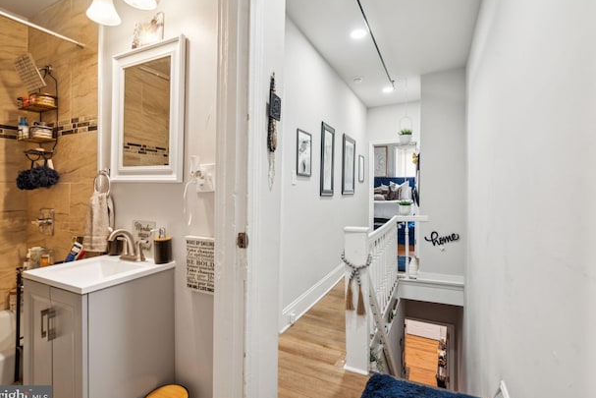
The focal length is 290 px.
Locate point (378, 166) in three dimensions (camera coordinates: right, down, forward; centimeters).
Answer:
(216, -87, 768)

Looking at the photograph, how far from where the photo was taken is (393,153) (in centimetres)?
753

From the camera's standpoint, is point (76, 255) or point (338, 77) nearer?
point (76, 255)

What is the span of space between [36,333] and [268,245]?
1246mm

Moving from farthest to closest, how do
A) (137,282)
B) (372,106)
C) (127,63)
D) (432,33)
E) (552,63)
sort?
(372,106), (432,33), (127,63), (137,282), (552,63)

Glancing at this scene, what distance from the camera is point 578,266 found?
762 mm

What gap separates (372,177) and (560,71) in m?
4.53

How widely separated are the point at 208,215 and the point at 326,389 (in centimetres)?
129

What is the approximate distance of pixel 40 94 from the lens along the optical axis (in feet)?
6.31

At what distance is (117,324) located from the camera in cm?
129

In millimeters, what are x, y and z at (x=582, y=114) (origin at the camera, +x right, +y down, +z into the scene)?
(750, -223, 750)

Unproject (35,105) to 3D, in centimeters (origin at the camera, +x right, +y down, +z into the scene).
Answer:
(-177, -63, 193)

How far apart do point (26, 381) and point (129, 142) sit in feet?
4.30

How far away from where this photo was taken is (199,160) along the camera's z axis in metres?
1.45

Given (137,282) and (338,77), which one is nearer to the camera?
(137,282)

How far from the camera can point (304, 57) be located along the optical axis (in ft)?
9.45

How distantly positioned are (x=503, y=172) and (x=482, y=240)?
2.69ft

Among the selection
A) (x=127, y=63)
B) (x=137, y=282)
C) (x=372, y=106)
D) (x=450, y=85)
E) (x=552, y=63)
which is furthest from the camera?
(x=372, y=106)

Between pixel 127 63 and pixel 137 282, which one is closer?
pixel 137 282

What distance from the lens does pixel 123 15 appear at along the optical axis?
170 cm

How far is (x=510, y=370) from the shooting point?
1327 millimetres

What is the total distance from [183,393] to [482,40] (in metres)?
3.09

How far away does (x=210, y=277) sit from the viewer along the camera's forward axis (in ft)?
4.56
